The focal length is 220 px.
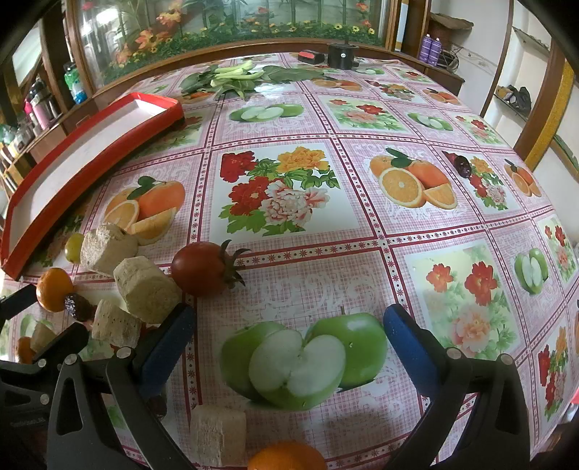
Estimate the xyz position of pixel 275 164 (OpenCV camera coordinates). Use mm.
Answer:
(-10, -62, 173)

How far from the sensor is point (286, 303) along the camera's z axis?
0.11 meters

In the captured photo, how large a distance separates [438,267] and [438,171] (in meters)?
0.12

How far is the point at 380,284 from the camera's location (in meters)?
0.12

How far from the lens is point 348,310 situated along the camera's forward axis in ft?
0.37

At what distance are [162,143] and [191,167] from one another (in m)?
0.07

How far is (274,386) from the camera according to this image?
9.1 centimetres

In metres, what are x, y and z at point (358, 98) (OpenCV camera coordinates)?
(0.101, -0.205, 0.261)

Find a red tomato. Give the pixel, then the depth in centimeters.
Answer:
(203,268), 9.9 centimeters

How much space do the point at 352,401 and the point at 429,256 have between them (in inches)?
4.06

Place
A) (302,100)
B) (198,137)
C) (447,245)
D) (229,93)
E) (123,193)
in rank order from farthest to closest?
(229,93) → (302,100) → (198,137) → (123,193) → (447,245)

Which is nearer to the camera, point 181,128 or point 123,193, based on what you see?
point 123,193

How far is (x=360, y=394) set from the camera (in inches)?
3.40

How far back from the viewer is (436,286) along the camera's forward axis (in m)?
0.12

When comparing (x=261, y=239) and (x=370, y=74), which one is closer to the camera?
(x=261, y=239)

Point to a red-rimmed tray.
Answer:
(83,156)

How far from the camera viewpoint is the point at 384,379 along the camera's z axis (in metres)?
0.09

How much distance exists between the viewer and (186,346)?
0.10 m

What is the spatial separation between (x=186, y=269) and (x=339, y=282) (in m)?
0.08
